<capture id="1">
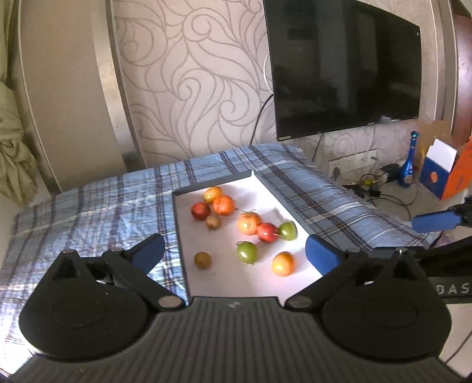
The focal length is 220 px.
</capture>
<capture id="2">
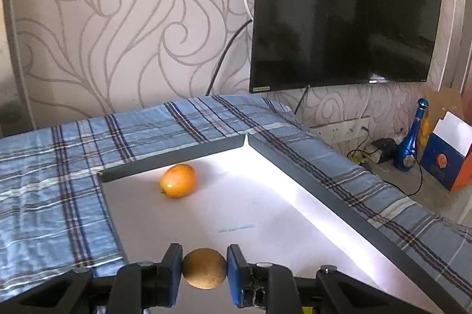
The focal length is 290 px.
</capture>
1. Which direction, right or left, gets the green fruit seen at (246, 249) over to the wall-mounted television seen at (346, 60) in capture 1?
right
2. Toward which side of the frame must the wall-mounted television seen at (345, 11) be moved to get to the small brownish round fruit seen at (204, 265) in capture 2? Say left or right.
left
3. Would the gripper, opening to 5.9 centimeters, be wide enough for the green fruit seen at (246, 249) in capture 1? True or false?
true
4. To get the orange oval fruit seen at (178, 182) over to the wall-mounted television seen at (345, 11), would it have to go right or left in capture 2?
right
